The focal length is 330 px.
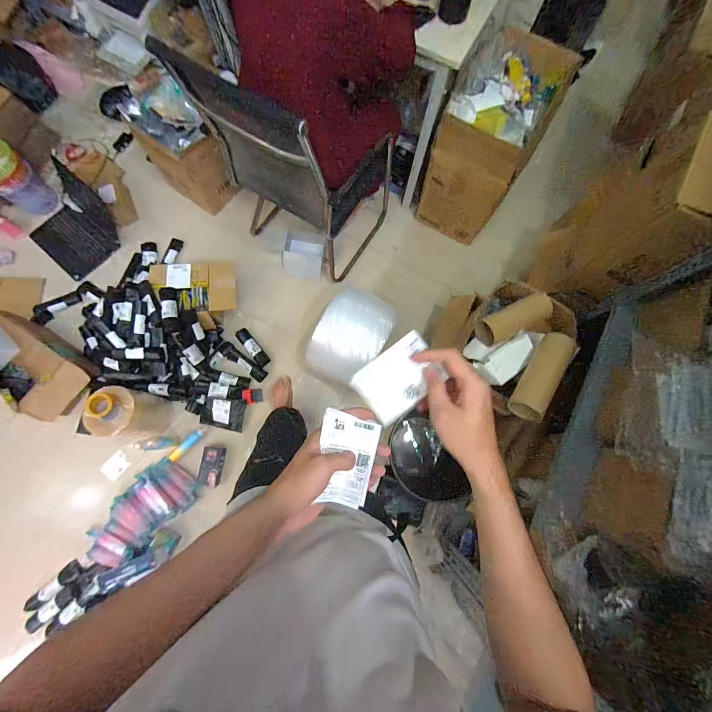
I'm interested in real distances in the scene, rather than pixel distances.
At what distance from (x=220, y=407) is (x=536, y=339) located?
4.083ft

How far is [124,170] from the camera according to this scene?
5.707ft

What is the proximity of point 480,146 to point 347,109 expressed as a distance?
1.674 feet

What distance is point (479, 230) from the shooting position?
1669 millimetres

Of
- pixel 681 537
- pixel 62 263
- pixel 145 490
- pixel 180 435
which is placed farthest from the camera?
pixel 62 263

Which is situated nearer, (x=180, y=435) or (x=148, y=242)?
(x=180, y=435)

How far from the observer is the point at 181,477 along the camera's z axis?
138.1cm

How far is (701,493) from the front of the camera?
634mm

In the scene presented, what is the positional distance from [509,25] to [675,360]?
1317 mm

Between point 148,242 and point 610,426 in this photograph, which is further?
point 148,242

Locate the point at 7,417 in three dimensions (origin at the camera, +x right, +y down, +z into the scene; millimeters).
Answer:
(-1308, 230, 1244)

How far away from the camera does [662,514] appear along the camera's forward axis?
697mm

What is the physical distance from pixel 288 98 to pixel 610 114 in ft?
7.00

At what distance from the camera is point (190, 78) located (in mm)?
939

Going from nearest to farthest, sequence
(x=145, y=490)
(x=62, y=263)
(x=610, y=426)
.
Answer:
1. (x=610, y=426)
2. (x=145, y=490)
3. (x=62, y=263)

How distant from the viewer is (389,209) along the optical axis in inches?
66.00

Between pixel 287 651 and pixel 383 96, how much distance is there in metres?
1.40

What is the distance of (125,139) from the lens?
1.77 metres

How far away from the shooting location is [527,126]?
1.22 m

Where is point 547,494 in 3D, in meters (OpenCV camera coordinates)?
(0.525, 0.380, 0.910)

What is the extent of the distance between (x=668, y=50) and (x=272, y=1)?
221.7 centimetres

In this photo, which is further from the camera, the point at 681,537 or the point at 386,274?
the point at 386,274

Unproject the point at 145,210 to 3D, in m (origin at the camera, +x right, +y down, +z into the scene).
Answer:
(-1.067, -0.735, 1.679)
